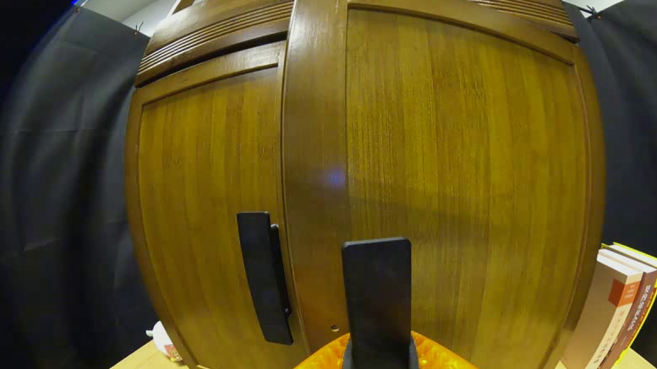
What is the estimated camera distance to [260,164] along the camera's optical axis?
0.835 ft

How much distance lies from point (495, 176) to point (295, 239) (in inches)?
5.61

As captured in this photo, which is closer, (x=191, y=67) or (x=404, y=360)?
(x=404, y=360)

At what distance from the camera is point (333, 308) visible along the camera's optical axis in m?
0.140

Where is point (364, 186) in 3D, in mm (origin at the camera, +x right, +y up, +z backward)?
(21, -1, -159)

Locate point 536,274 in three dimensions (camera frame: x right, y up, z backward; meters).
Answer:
(0.176, -0.086, -0.169)

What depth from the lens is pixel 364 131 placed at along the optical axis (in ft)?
0.523

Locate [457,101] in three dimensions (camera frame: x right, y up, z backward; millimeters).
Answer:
(84, 66, -161)

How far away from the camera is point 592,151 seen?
16.1cm

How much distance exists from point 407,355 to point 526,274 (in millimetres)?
139

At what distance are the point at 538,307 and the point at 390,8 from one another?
0.318 m

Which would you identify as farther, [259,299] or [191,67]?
[191,67]

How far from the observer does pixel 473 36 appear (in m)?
0.154

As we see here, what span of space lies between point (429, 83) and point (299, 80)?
0.279 feet

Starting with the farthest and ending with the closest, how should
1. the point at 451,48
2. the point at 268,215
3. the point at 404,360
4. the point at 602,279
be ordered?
1. the point at 602,279
2. the point at 268,215
3. the point at 451,48
4. the point at 404,360

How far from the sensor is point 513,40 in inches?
6.06

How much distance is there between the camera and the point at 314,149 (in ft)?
0.471

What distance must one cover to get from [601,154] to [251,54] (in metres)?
0.378

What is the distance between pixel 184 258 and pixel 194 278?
0.029 metres

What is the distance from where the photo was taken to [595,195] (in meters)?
0.161

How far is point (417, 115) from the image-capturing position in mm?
161

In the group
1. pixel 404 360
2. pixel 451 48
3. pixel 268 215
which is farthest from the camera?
pixel 268 215

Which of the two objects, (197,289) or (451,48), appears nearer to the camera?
(451,48)
